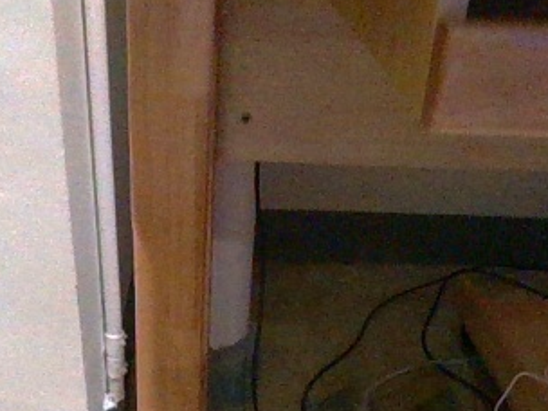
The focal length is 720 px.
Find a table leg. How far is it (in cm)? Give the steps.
Pixel: (175, 309)
Opposite edges: (135, 318), (207, 317)
Span in pixels = √((207 - 135)² + (318 - 317)²) = 72 px
Physical span ≈ 4.0 cm
Distance from the camera = focal length · physical span / span in pixels = 720 · 4.0 / 72 = 40.0 cm
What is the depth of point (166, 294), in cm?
38.6
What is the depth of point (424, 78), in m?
0.295
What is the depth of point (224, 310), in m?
1.031
